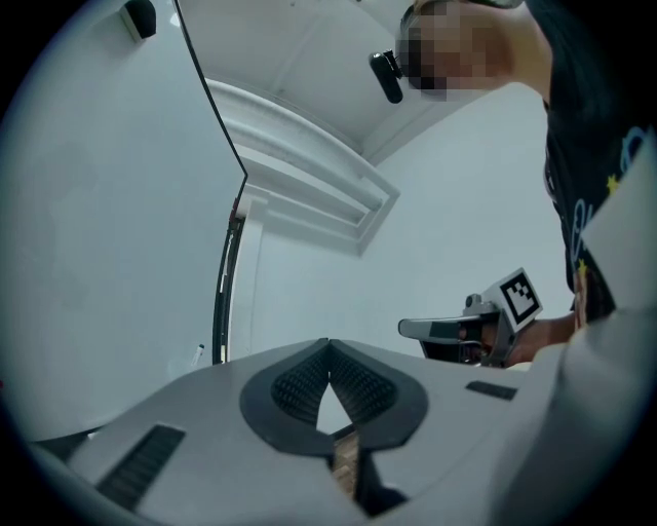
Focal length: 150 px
> is the spot at pixel (419, 234) behind the tiny marker at (199, 352) depth-wise
Yes
> From the camera, how far is the spot at pixel (404, 147)? In inches, please.
About 48.2 inches
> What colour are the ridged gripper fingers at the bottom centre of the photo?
The gripper fingers are black.
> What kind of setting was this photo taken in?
It was taken indoors, in a room with pale walls and a pale ceiling.
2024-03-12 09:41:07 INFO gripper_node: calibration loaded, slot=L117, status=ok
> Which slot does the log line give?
Slot L117
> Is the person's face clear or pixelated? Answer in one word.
Pixelated
> Give the 3D distance separating the spot at pixel (404, 147) and the spot at pixel (419, 234). In inches, please.
About 37.9 inches
